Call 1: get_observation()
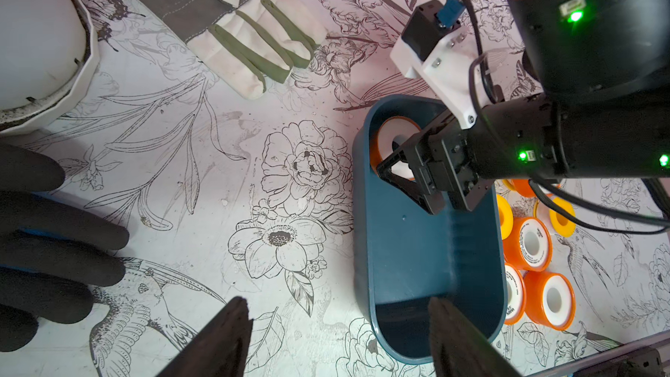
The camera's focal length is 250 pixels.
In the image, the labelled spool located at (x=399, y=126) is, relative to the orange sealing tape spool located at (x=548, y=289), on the left.
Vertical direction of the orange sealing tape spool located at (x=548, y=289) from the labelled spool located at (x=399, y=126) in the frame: down
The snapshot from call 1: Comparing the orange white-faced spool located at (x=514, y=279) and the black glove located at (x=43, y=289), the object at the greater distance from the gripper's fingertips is the orange white-faced spool.
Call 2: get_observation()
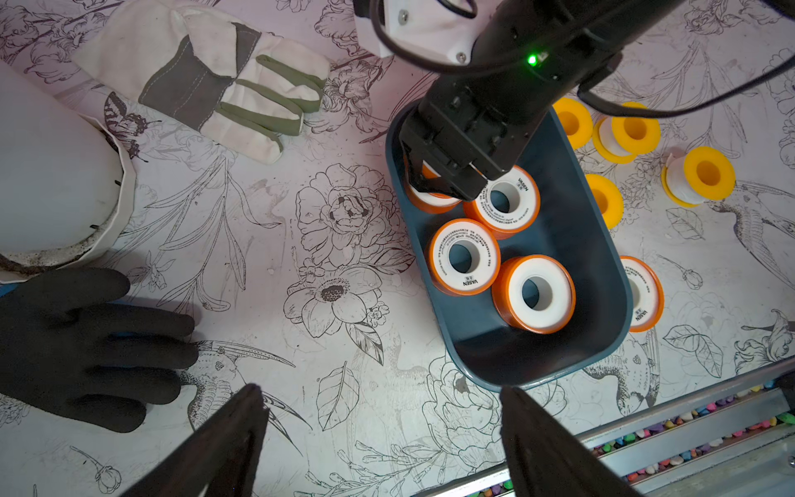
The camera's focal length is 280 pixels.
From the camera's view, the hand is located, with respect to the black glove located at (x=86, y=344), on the right.
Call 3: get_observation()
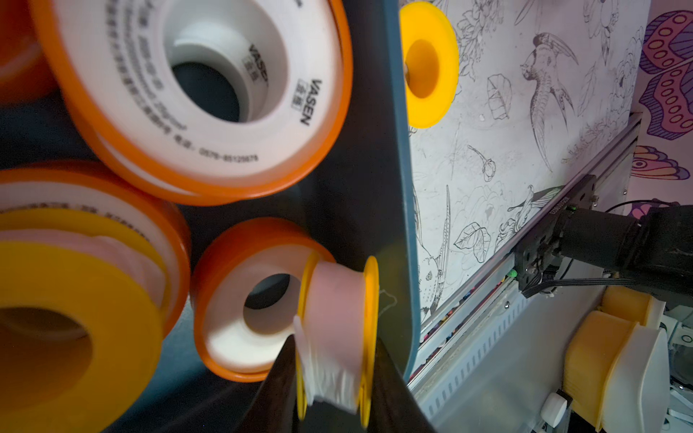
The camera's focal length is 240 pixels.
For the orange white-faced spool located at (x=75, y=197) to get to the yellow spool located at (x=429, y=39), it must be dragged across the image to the right.
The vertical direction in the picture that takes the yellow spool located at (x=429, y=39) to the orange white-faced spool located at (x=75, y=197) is down.
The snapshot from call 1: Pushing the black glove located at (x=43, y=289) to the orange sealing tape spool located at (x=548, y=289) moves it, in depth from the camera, farther
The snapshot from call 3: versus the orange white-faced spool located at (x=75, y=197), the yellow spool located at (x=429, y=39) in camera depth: farther
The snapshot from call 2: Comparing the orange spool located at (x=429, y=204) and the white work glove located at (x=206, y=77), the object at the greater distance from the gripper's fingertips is the white work glove.
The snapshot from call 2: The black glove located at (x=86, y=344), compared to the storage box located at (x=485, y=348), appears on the left side in the image.
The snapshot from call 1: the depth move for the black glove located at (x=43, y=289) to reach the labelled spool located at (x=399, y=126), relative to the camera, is farther
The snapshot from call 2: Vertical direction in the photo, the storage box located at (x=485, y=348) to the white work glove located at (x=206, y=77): up.
